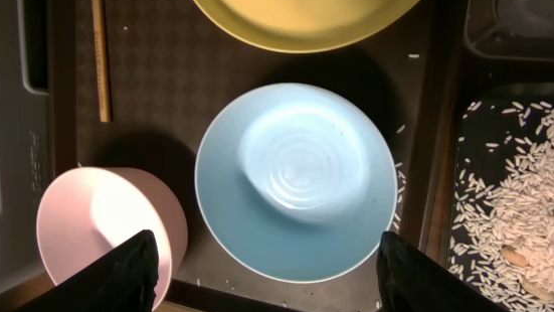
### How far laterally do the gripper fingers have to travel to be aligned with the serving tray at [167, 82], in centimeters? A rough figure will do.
That's 8 cm left.

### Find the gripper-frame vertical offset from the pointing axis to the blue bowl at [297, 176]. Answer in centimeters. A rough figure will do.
Move 5 cm down.

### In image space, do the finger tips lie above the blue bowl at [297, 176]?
No.

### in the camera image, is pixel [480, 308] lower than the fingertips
Yes.

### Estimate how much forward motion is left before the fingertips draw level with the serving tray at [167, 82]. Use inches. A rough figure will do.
That'd be 7 in.

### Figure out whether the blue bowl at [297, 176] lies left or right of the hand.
For the blue bowl at [297, 176], it's right.

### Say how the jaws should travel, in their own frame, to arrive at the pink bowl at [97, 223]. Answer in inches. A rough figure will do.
It's 6 in left, 5 in down and 6 in forward.

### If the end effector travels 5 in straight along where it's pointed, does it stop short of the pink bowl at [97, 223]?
Yes.

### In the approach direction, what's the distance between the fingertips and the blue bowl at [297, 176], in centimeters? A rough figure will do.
I'd say 13 cm.

